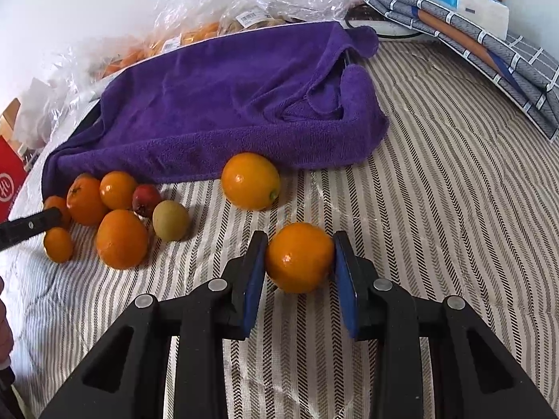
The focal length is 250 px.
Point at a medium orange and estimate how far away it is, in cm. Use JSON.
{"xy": [300, 257], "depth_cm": 9.7}
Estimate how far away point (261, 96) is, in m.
0.21
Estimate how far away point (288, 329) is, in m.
0.10
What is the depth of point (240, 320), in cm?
6.3
